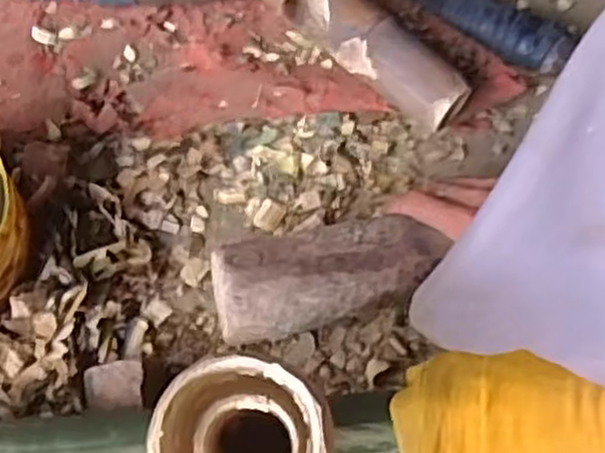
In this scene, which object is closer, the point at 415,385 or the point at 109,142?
the point at 415,385

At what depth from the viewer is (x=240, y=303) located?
52.1 cm

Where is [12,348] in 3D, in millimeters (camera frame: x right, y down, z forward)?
(-201, 84, 534)

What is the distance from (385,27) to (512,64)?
0.121 meters

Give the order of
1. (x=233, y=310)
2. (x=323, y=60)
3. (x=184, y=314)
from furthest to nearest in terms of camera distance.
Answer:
(x=323, y=60), (x=184, y=314), (x=233, y=310)

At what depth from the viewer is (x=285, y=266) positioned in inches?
20.93

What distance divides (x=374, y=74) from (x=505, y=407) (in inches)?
10.83

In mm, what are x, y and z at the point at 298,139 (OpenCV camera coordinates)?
(-3, -71, 627)

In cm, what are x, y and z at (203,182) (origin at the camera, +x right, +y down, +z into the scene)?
(-8.0, -3.5, 61.6)

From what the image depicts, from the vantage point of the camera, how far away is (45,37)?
2.085 ft

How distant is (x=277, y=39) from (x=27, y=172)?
23.3 cm

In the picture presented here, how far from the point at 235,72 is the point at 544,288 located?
0.384 m

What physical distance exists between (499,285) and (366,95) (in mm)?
348

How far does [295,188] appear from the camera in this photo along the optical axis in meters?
0.615

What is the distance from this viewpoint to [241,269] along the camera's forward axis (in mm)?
524

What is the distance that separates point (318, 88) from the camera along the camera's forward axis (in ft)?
2.063

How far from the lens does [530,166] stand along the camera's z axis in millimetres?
237

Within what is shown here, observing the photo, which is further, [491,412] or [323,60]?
[323,60]

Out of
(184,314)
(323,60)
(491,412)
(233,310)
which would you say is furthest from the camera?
(323,60)

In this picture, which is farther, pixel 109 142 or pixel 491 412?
pixel 109 142

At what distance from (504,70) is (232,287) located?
30.7 centimetres

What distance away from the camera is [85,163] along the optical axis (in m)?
0.605

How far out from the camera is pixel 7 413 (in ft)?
1.765
